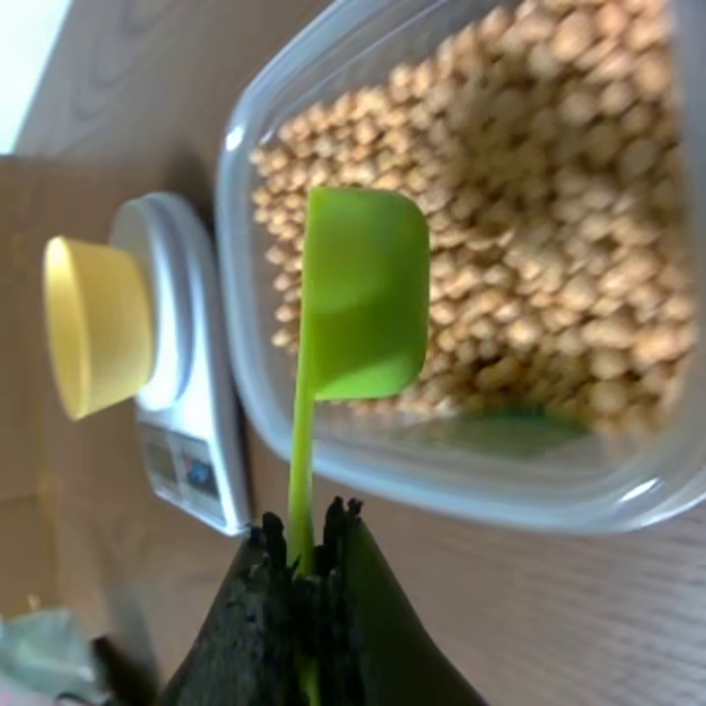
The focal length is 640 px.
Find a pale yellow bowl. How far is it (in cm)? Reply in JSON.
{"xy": [100, 322], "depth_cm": 36.9}
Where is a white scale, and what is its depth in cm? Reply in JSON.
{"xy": [187, 403], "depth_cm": 40.7}
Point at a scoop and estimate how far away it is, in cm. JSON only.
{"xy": [365, 242], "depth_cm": 12.0}
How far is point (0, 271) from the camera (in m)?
1.11
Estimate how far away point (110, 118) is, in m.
0.56
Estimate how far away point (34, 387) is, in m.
1.12
